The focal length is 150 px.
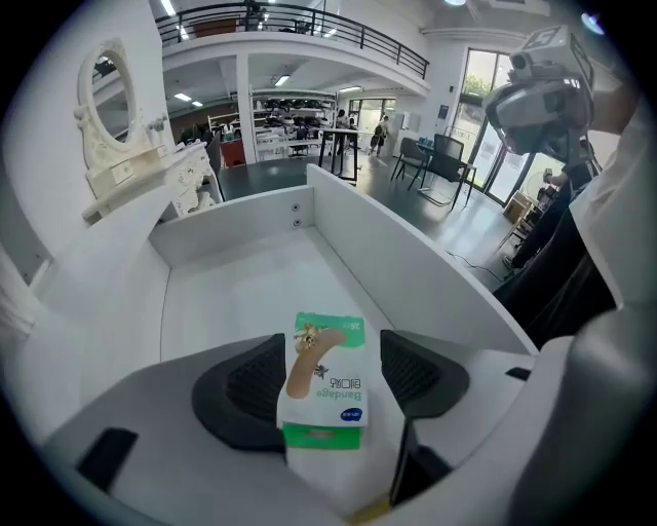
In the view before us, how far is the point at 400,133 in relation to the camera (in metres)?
3.720

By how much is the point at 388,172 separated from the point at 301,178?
1.784 m

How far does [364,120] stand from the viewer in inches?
149.94

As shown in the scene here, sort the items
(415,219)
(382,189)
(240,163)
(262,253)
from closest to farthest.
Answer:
(262,253) → (415,219) → (382,189) → (240,163)

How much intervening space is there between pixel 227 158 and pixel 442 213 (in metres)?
4.345

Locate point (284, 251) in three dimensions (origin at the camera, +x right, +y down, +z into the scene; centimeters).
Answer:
(-7.5, -1.6, 25.2)

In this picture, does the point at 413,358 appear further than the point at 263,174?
No

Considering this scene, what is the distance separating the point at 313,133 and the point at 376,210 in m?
4.362

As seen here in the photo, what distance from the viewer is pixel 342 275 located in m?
0.223

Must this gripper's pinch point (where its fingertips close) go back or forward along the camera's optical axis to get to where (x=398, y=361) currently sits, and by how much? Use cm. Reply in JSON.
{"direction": "back", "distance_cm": 4.4}

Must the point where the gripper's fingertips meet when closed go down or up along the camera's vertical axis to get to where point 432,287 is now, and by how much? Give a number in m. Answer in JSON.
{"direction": "up", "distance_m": 0.032}

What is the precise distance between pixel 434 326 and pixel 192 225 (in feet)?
1.101

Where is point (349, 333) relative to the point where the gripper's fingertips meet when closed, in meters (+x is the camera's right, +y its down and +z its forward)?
(0.012, 0.020, 0.037)

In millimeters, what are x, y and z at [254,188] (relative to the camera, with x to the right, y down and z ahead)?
(-1110, -1066, 2028)

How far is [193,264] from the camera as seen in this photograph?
21.6 cm

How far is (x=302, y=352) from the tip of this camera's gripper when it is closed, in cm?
5.3

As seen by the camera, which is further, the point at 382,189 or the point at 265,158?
the point at 265,158

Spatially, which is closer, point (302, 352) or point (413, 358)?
point (413, 358)

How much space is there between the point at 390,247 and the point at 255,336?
17.5 centimetres

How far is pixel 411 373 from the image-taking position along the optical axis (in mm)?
57

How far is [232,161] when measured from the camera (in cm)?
289.2

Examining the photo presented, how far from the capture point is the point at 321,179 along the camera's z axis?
22.2 cm

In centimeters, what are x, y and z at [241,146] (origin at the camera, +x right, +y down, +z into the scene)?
(-196.6, -256.7, 273.0)

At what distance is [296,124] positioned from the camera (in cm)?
289.6

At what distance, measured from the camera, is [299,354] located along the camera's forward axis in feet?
0.431

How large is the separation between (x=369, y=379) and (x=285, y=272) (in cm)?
17.2

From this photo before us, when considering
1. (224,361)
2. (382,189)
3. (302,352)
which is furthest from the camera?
(382,189)
